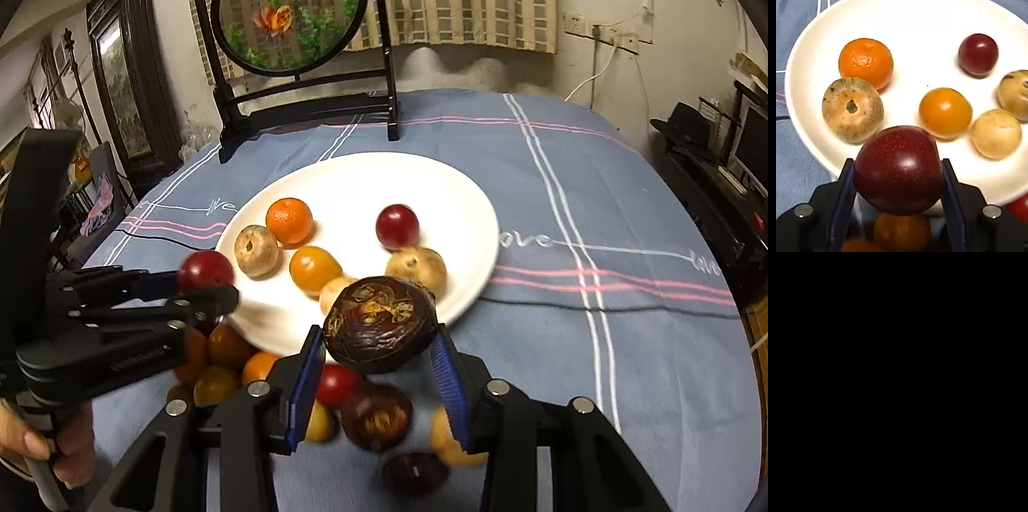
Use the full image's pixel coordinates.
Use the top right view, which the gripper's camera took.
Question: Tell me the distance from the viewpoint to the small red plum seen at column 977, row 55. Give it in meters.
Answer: It's 0.208 m away.

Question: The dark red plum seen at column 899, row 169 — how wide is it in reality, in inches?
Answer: It's about 1.5 in across.

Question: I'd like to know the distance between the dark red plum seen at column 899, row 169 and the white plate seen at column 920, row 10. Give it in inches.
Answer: roughly 8.9 in

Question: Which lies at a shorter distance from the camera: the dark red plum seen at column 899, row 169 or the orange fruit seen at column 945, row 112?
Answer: The dark red plum is closer to the camera.

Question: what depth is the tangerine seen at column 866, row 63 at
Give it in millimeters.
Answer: That's 187 mm.

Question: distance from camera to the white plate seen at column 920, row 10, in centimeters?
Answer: Estimated at 27.5 cm.

